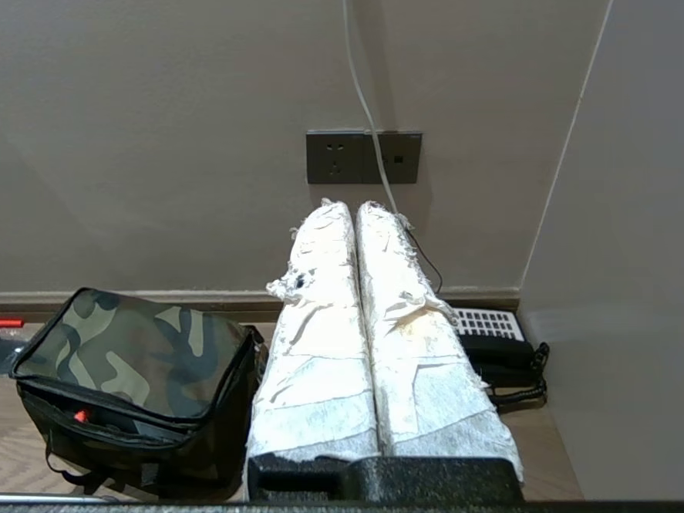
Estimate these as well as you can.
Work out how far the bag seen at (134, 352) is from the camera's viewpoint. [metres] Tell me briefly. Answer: From the lens, the bag seen at (134, 352) is about 0.718 metres away.
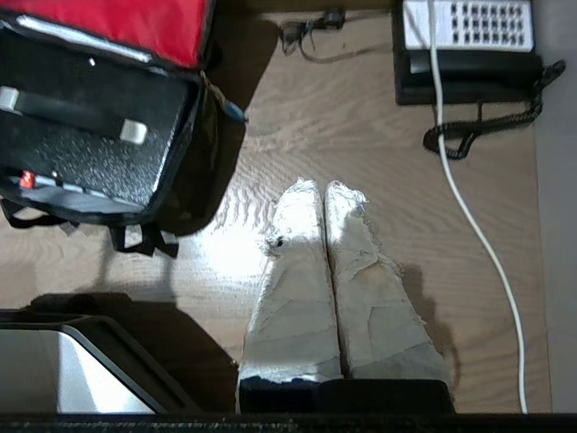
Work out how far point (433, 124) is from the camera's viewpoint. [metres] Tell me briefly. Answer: From the lens, point (433, 124) is about 0.622 metres away.
